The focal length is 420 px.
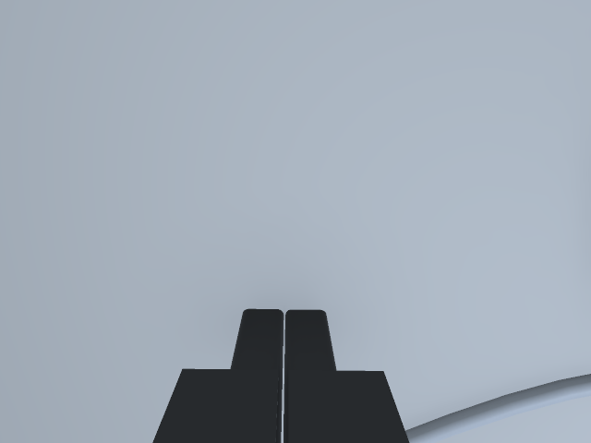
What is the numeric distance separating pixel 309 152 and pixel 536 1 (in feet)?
0.244

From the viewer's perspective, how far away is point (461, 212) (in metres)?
0.133

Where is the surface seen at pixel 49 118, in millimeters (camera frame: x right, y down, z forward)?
(-70, -29, 119)

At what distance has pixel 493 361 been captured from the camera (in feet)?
0.492

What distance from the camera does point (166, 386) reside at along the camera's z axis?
0.486 ft

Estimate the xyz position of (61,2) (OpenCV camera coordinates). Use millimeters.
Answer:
(-62, -58, 111)

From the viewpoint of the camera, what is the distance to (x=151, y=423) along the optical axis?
153 mm

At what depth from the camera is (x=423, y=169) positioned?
12.8 cm

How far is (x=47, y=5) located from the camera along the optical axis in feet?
0.364

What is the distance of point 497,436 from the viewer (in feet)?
0.526

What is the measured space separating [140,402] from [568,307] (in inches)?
6.04

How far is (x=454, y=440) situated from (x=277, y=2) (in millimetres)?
164

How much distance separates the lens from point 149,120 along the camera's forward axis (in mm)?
121

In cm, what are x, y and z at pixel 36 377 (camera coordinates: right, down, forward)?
(-9.0, 5.4, 14.5)

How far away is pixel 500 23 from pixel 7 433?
211 mm

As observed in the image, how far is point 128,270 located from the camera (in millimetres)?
134
